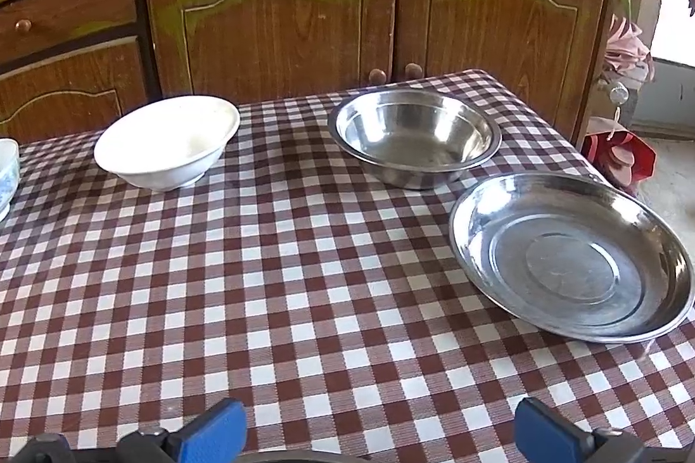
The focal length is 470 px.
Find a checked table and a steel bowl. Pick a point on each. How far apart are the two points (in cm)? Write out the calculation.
Checked table: pixel (270, 308), depth ≈ 33.8 cm
Steel bowl: pixel (415, 137), depth ≈ 49.4 cm
Gap across the image ≈ 21.7 cm
Depth gap = 49.4 - 33.8 = 15.6 cm
Distance = sqrt(gap across the image^2 + depth gap^2) = sqrt(21.7^2 + 15.6^2) = 26.7 cm
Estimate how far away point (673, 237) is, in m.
0.366
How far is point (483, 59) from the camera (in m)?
0.712
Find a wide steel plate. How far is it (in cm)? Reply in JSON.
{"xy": [571, 254], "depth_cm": 38.8}
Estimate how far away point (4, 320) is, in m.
0.312
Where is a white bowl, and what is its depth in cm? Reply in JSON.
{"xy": [168, 140], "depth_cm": 46.4}
